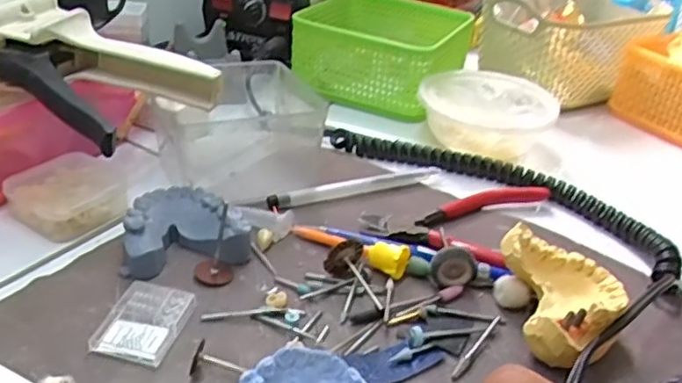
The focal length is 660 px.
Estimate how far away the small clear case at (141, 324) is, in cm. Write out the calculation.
Edge pixels: (88, 350), (194, 294)
Physical size ≈ 5.7 cm
Size in the image = √((194 − 88)² + (350 − 294)²) = 120 px
Depth = focal length × physical size / size in the image = 660 × 5.7 / 120 = 31.4 cm
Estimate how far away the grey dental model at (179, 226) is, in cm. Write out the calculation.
Edge pixels: (123, 247), (250, 226)
Physical size ≈ 7.2 cm
Size in the image = √((250 − 123)² + (247 − 226)²) = 129 px
Depth = focal length × physical size / size in the image = 660 × 7.2 / 129 = 36.8 cm
